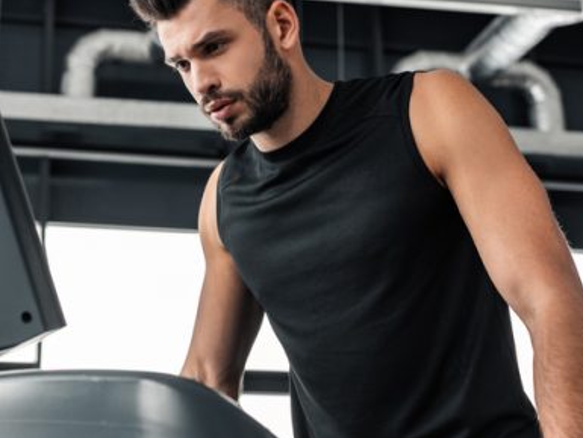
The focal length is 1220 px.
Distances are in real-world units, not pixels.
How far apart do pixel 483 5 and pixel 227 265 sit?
2821 mm

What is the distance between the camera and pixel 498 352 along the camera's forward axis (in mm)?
1305

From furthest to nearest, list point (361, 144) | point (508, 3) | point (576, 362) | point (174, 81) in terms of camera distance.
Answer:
point (174, 81) > point (508, 3) > point (361, 144) > point (576, 362)

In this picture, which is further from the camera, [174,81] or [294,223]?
[174,81]

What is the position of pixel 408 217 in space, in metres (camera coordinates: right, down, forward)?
(0.12, 0.00, 1.28)

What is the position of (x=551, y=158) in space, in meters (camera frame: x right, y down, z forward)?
(1.04, -0.24, 5.03)

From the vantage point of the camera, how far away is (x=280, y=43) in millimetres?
1406

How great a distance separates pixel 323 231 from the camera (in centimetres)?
132

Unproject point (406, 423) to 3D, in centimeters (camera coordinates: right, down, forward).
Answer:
(12, 21, 127)

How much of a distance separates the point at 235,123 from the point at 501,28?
3.58 m

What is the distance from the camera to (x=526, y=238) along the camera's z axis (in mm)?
1159

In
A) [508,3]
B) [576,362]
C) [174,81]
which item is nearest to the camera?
[576,362]

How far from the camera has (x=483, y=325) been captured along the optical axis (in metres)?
1.30

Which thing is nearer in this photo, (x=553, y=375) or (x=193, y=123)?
(x=553, y=375)

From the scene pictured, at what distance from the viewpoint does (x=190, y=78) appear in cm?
134

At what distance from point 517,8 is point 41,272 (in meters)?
3.53

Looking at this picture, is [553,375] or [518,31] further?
[518,31]

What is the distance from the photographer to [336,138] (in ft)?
4.42

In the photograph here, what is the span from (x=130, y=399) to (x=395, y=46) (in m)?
4.83

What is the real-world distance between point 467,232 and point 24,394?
2.46 feet

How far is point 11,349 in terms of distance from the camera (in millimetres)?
862

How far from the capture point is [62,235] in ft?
15.4

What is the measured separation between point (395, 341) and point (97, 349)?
11.3ft
